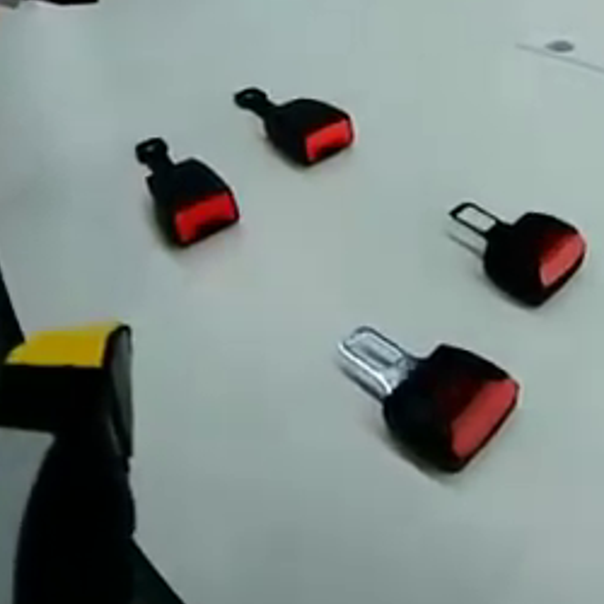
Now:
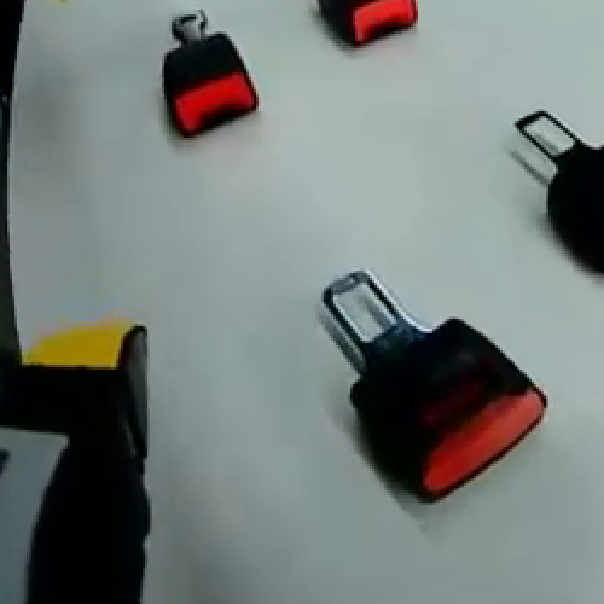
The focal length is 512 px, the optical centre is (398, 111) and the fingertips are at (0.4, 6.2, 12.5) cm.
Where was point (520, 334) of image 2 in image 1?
[485, 354]
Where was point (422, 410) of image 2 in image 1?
[440, 400]
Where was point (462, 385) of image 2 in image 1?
[462, 383]
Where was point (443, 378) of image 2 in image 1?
[448, 378]
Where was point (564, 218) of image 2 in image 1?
[497, 274]
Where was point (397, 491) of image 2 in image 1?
[427, 469]
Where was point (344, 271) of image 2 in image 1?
[351, 329]
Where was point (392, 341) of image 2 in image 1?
[400, 369]
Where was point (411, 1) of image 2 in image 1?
[349, 125]
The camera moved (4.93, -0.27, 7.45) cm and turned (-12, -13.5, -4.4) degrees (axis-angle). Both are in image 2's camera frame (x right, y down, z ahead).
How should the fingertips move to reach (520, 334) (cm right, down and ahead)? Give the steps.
In image 1: (485, 354)
Lens distortion: too large to triangulate
Depth by eye ≈ 17.2 cm
Right of the camera ≈ 4.5 cm
Down from the camera ≈ 8.2 cm
From the fingertips = (right, down, depth) - fingertips = (4.5, 8.2, 17.2) - (0.4, 6.2, 12.5) = (4.1, 2.0, 4.7) cm
Between the fingers? no
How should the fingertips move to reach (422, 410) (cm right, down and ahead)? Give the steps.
In image 1: (440, 400)
Lens distortion: too large to triangulate
Depth by eye ≈ 12.9 cm
Right of the camera ≈ 0.7 cm
Down from the camera ≈ 8.6 cm
From the fingertips = (right, down, depth) - fingertips = (0.7, 8.6, 12.9) - (0.4, 6.2, 12.5) = (0.3, 2.4, 0.4) cm
Between the fingers? no
